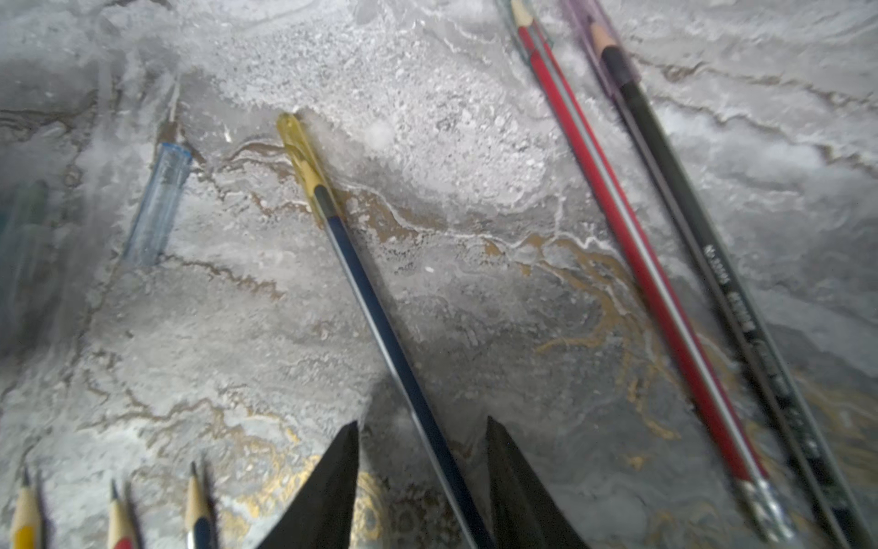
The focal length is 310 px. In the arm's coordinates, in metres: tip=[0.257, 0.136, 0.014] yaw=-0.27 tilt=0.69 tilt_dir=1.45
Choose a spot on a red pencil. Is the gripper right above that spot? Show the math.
Red pencil: pixel (742, 460)
Where the gripper would land: (428, 440)
Error right in the image ~ 0.091 m
Error up in the image ~ -0.001 m
Image right, in the arm's axes = (cos(yaw), sin(yaw)) = (cos(-0.27), sin(-0.27)) = (0.964, -0.267)
Image up, in the arm's axes = (-sin(yaw), cos(yaw)) = (0.267, 0.964)
Move = error right * image right + error up * image up = 0.091 * (0.964, -0.267) + (-0.001) * (0.267, 0.964) = (0.087, -0.025) m
Target = tip + move = (0.257, 0.136) + (0.087, -0.025) = (0.344, 0.111) m
Length of the move = sqrt(0.087**2 + (-0.025)**2) = 0.091 m
Lined up (within 0.02 m)? 0.091 >= 0.02, so no
